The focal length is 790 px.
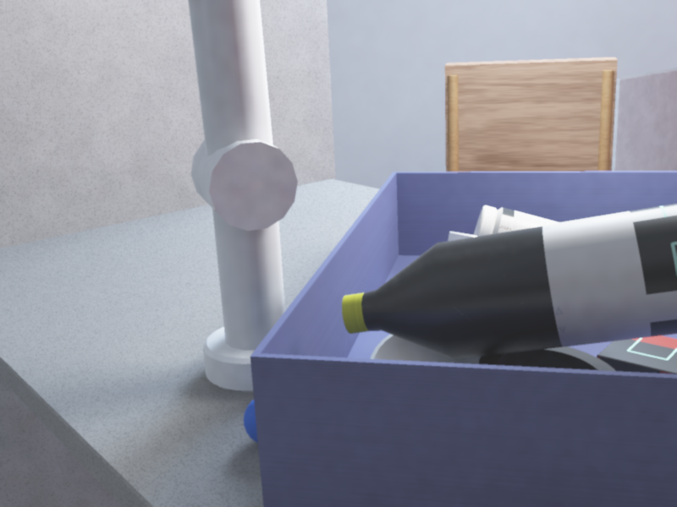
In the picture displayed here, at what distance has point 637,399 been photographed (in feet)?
1.547

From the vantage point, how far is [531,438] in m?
0.494

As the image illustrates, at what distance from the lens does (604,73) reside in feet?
6.385

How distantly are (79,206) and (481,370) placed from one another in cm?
99.1

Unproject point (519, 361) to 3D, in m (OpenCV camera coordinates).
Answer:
(0.138, 0.082, 0.607)

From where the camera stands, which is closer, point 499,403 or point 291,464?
point 499,403

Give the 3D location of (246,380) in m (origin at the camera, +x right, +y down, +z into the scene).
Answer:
(-0.084, 0.116, 0.726)

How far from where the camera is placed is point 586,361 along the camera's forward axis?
591 millimetres

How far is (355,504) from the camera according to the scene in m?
0.537

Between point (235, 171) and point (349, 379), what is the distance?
243mm

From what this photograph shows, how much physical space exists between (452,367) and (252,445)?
22.4 centimetres

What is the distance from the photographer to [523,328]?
0.541 meters

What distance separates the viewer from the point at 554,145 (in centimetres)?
203.2

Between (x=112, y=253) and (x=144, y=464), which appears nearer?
(x=144, y=464)

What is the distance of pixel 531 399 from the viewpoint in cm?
48.6

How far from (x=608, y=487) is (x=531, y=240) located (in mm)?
168

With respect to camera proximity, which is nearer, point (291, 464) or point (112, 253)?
point (291, 464)
